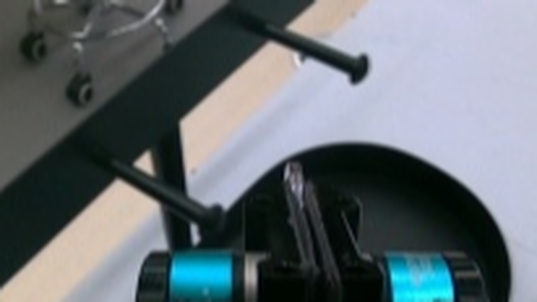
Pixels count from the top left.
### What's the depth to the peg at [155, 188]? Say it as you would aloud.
fourteen centimetres

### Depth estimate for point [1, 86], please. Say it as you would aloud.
one hundred thirty-five centimetres

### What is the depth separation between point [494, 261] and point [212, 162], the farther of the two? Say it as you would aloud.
six centimetres

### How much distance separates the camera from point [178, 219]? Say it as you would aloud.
twenty-four centimetres

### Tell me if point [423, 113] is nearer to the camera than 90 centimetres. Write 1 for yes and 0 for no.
1

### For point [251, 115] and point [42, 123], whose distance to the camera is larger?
point [42, 123]

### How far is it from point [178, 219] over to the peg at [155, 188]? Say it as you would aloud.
ten centimetres

